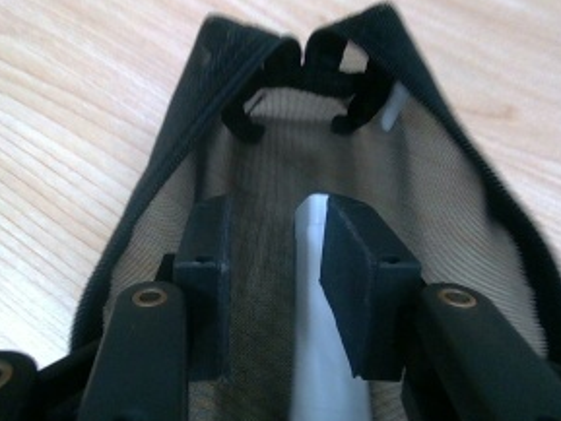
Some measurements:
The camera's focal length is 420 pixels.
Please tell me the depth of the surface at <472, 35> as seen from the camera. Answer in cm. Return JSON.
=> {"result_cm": 21.1}
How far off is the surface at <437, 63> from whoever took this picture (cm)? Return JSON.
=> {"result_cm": 20.4}
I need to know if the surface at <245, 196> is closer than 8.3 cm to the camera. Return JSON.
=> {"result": false}
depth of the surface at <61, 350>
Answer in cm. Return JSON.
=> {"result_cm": 14.7}
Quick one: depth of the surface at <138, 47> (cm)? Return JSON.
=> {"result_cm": 20.0}
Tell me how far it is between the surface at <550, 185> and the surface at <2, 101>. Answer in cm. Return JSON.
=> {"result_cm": 24.3}
